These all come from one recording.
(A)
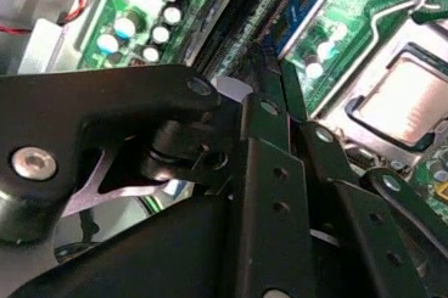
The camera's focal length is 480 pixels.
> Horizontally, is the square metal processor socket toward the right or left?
Right
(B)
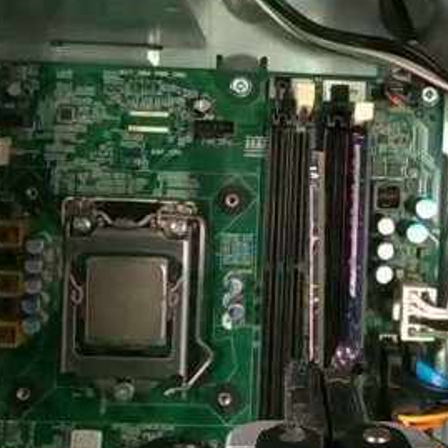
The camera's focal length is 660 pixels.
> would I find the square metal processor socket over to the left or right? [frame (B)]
Left
